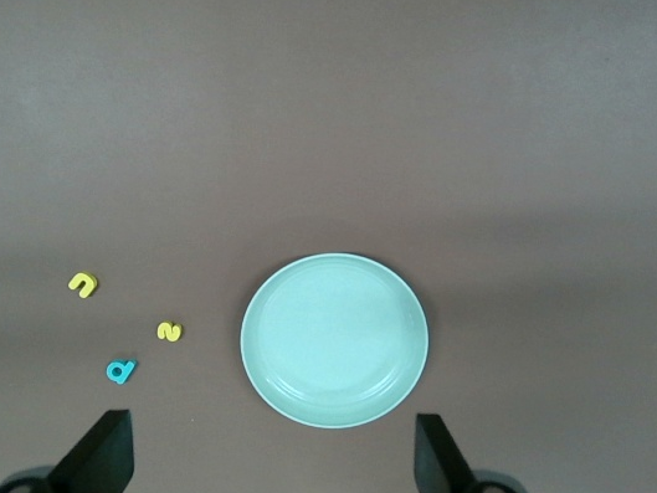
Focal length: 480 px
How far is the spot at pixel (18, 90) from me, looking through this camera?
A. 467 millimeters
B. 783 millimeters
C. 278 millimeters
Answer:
A.
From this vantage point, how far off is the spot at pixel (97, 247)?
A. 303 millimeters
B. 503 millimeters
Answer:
B.
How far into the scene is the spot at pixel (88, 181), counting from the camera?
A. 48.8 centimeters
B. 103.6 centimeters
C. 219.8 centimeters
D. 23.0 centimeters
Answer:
A.
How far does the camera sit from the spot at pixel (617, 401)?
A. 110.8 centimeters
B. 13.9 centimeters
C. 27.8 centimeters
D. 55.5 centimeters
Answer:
D.
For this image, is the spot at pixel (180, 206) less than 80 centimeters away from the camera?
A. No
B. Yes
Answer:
B.
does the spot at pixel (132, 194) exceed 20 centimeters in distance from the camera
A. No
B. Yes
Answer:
B.
